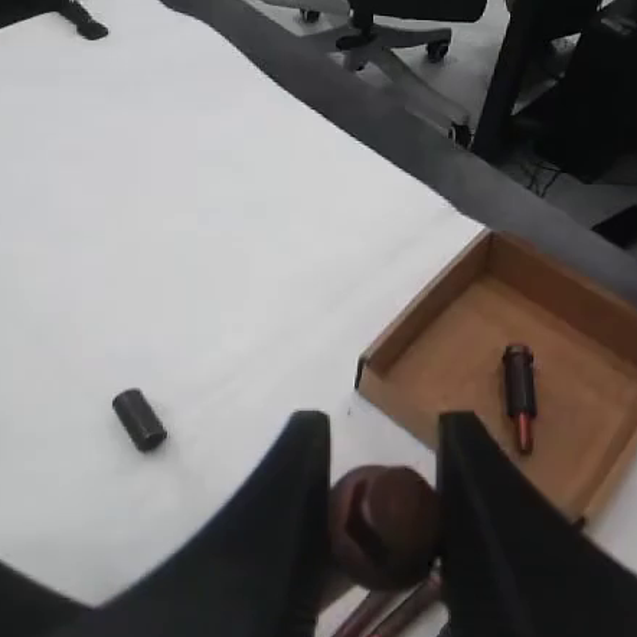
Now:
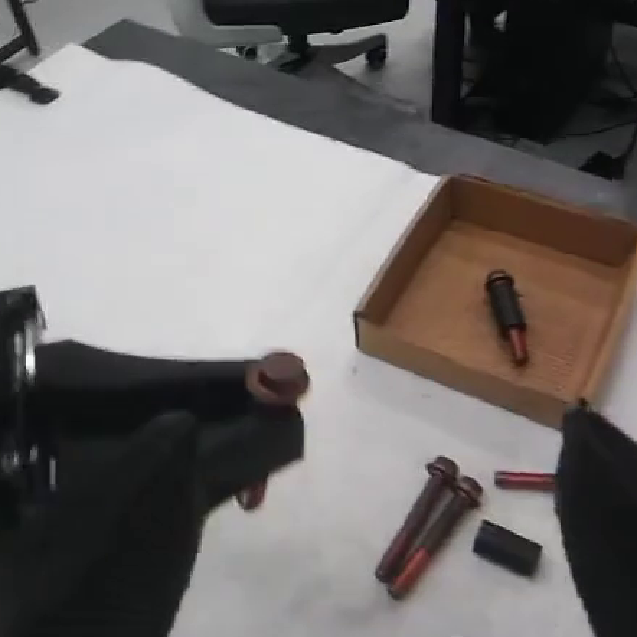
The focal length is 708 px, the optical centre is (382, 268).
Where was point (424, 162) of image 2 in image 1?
[466, 201]
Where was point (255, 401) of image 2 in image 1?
moved
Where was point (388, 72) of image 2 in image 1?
[445, 68]
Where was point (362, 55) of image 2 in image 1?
[423, 45]
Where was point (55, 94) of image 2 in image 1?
[103, 31]
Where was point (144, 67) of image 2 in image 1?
[202, 26]
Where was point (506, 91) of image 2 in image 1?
[558, 120]
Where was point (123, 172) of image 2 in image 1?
[155, 135]
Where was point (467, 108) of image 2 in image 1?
[516, 130]
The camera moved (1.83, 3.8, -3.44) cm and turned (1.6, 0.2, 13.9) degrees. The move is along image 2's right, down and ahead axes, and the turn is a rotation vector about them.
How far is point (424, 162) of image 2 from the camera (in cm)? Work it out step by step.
Same point in image 1: (466, 201)
Lens distortion: small
Without the rotation = (466, 201) rotated by (-1.6, -0.2, -13.9) degrees = (447, 203)
Parallax in y = 203 - 162 = 41 px
Pixels from centre = 203 - 268 = -65 px
Depth = (focal length * move down - pixels from centre * move ahead) / parallax = (708 * 3.8 - (-65) * (-3.44)) / 41 = (2690.4 - 223.6) / 41 = 2466.8 / 41 = 60.2 cm
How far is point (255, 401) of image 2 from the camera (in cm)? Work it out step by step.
Same point in image 1: it moved, so can't triangulate
Estimated depth: about 22.3 cm
